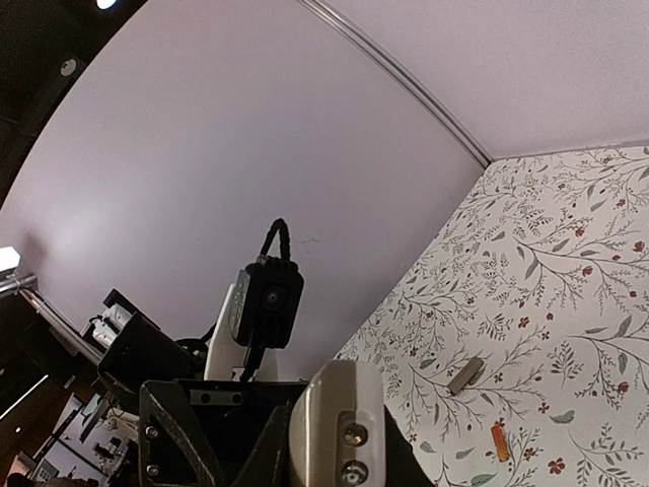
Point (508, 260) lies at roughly 0.491 meters from the camera.
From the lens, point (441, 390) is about 0.426 meters away.
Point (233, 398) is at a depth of 0.191 meters.
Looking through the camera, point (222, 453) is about 0.170 meters away.
